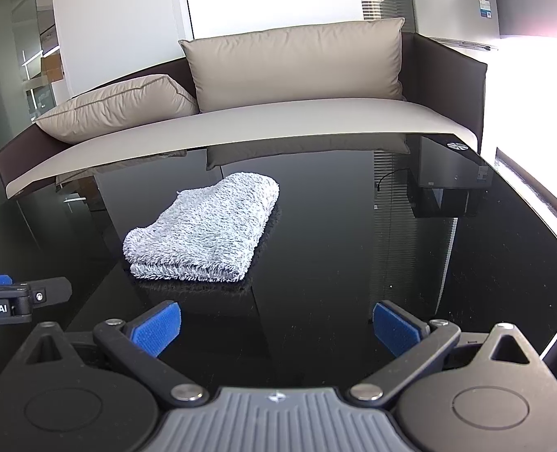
how far away is pixel (299, 250) from the camera in this shot
26.8 cm.
Give me the range from the camera to pixel (428, 273).
21.9 cm.
Pixel (322, 167) is how far from the camera?
43.3 cm.
Tell me how far into the scene pixel (403, 325) sits, measured from the camera.
9.9 cm.
what's the real distance pixel (244, 375) to pixel (403, 325)
11.0 cm.
Looking at this photo, is pixel (501, 347) farther from the camera than pixel (318, 371)? (Y/N)
N.
Could you estimate how far pixel (244, 375) is from the camera?
16.9 cm.
